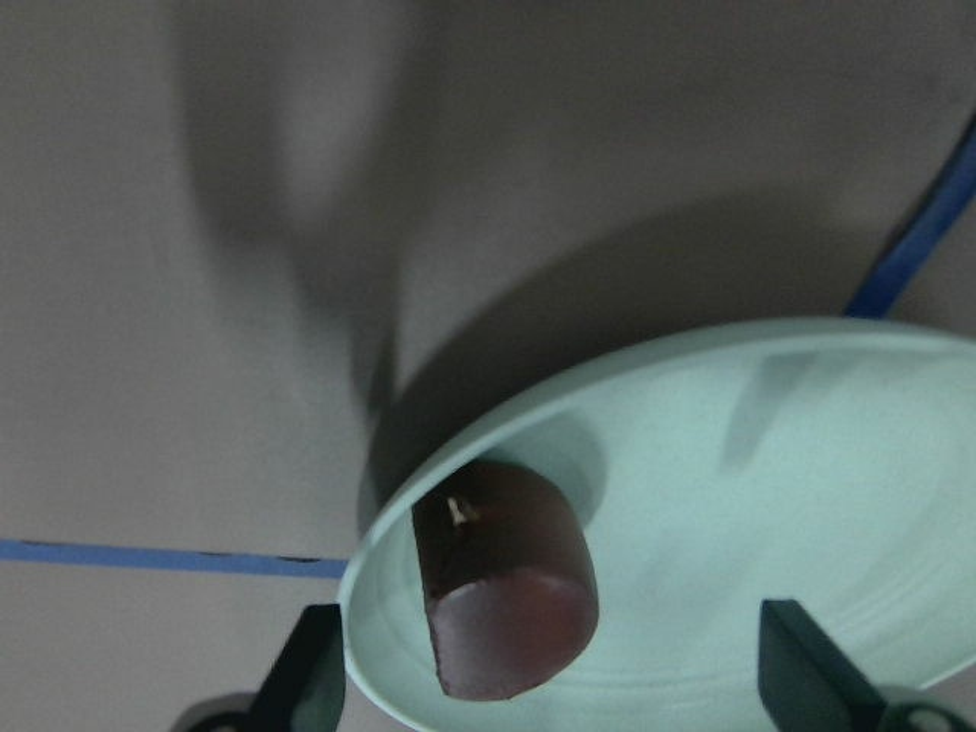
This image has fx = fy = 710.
### What's the grasp width for the bun?
39 mm

### Work out how long the bun is.
58 mm

### I'd like to know the distance between the plate seen at column 763, row 504 and the bun seen at column 505, row 587.
87 mm

